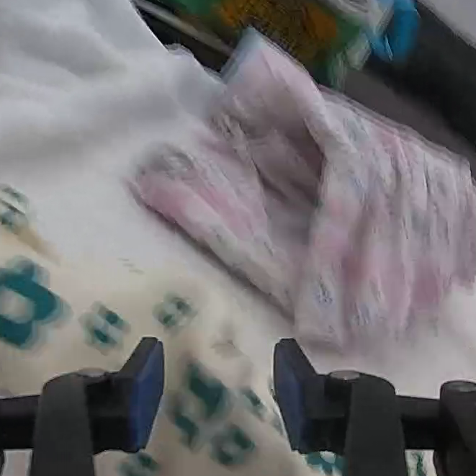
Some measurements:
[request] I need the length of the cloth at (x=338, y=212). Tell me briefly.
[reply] Judging from the image, the cloth at (x=338, y=212) is about 20.1 cm long.
